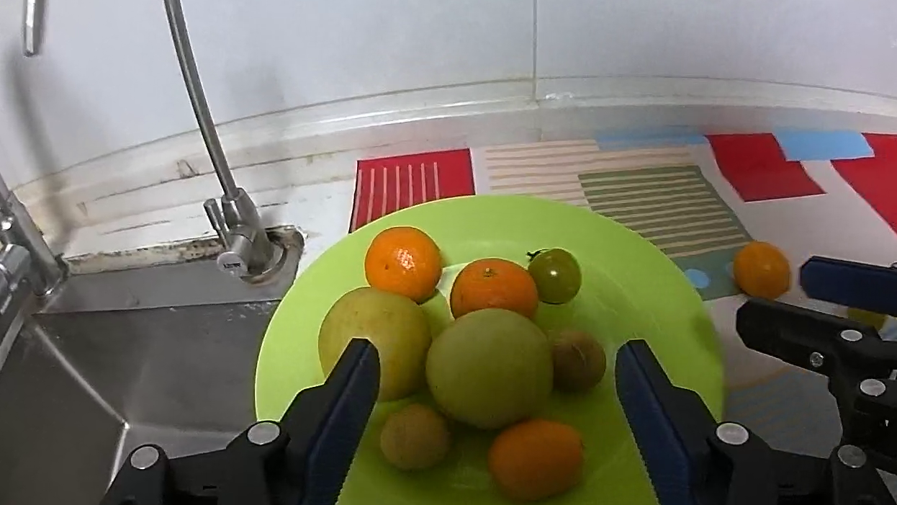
How much jaw opening does the yellowish-green fruit located at (488,369) require?
1.9 in

In this picture, how far from the camera is the brownish-green round fruit located at (416,434)?
6.0 in

